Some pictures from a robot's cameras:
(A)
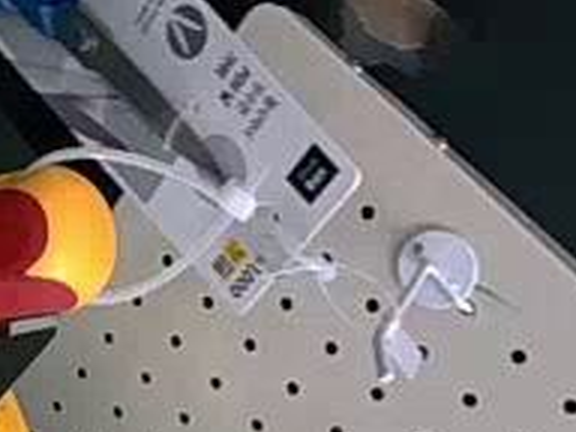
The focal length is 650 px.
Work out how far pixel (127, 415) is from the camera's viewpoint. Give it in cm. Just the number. 35.8
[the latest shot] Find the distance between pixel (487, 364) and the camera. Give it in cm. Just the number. 26.7
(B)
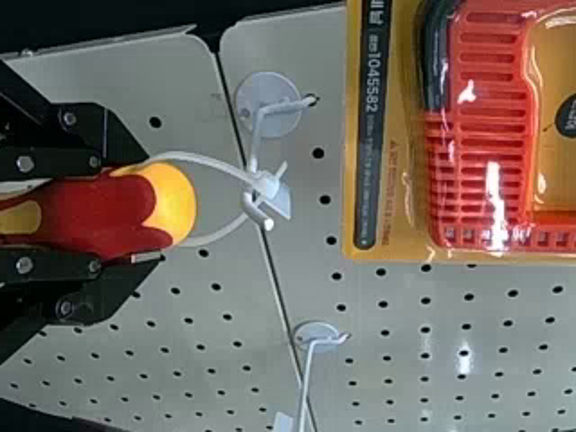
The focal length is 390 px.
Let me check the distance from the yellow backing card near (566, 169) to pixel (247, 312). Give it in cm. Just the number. 21.5
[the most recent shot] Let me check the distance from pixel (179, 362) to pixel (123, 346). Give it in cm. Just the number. 4.4
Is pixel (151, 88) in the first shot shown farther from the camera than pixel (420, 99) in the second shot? Yes.
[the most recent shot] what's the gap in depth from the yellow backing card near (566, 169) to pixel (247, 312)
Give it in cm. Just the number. 15.8
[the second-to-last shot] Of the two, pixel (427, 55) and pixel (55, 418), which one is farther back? pixel (55, 418)
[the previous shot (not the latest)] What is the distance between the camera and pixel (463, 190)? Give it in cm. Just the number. 26.3
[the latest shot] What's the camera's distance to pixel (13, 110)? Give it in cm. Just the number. 11.2
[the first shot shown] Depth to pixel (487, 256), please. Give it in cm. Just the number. 26.2
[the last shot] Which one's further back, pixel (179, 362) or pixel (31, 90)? pixel (179, 362)
